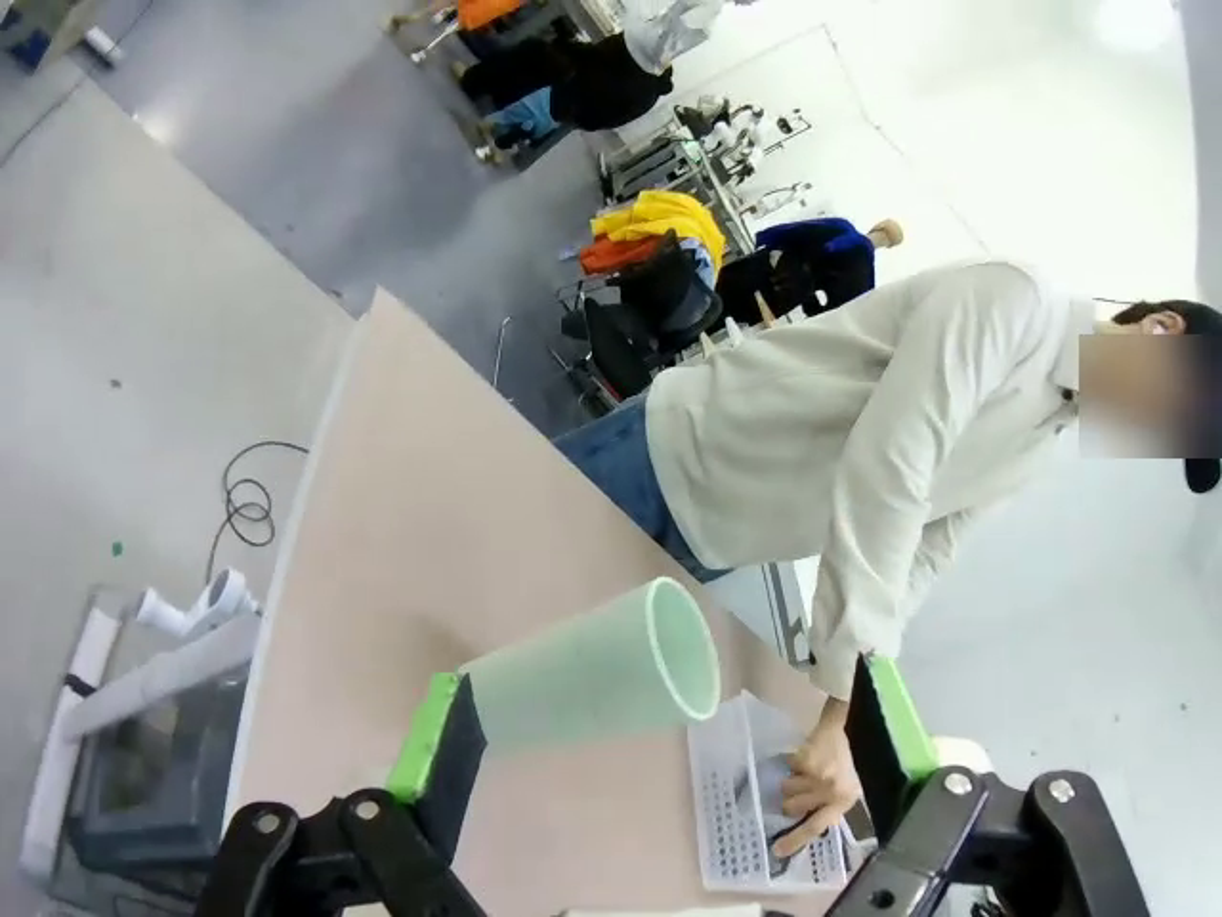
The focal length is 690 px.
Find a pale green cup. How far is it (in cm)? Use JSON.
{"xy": [631, 667], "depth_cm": 37.0}
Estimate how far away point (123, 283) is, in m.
1.165
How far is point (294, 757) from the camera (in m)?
0.314
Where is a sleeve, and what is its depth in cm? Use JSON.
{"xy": [965, 335], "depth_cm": 67.1}
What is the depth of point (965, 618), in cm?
356.5
